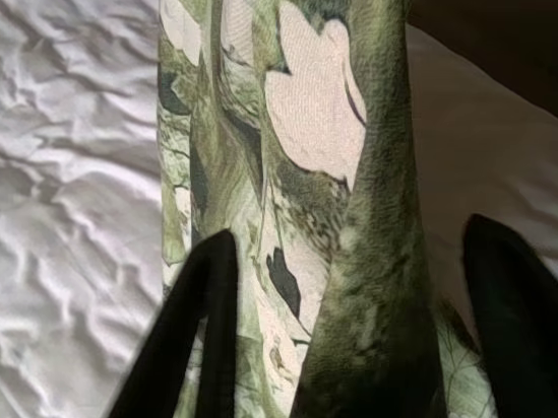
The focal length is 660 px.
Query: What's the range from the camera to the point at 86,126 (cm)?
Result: approximately 69.5 cm
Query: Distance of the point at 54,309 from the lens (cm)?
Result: approximately 57.7 cm
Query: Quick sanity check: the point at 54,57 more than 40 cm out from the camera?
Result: yep
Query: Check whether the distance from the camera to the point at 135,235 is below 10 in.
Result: nope
